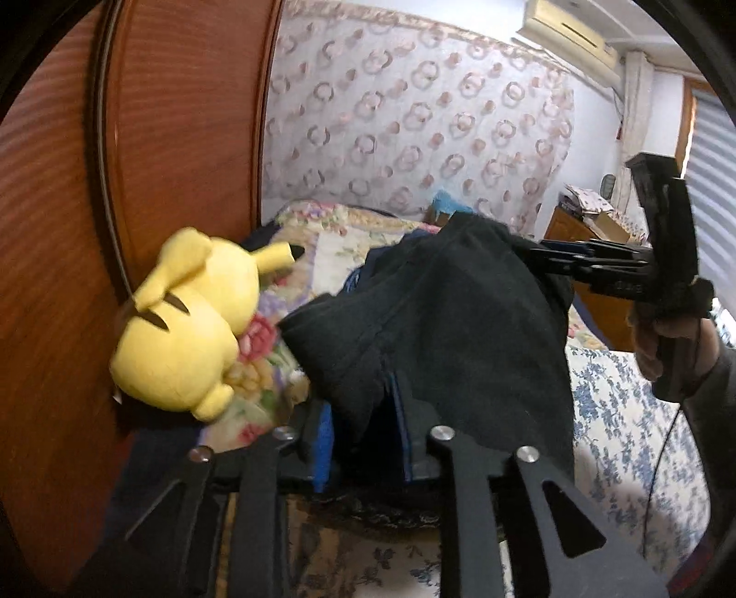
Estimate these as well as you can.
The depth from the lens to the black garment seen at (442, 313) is 0.143 m.
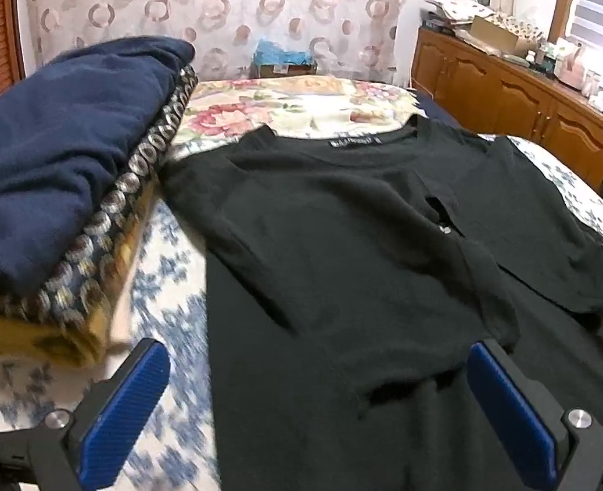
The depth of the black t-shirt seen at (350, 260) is 0.243 m.
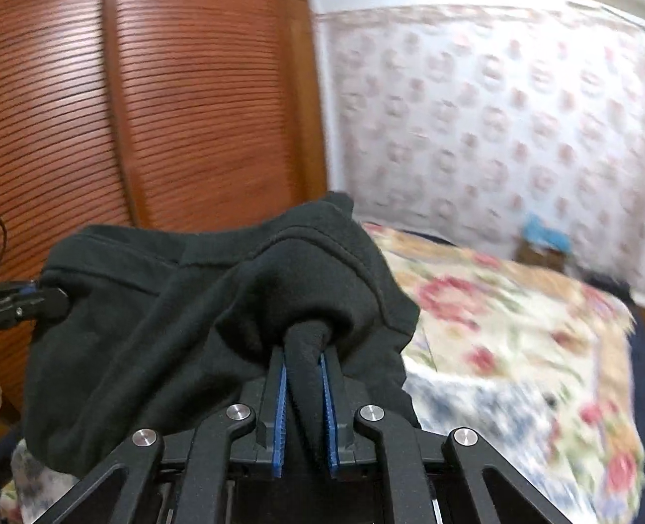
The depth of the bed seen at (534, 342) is 0.714 m.
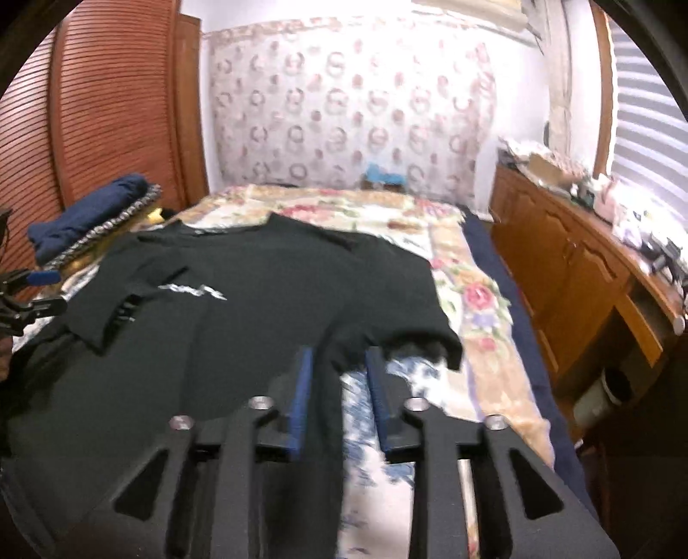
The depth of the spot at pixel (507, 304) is 0.681 m.
